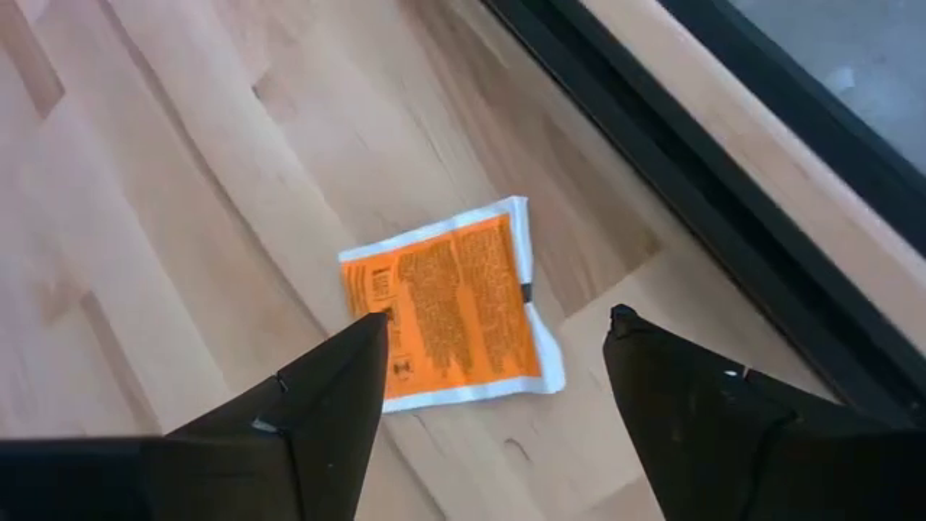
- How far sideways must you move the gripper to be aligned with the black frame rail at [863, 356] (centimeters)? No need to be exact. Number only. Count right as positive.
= 10
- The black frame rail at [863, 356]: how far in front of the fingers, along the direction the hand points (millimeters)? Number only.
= 15
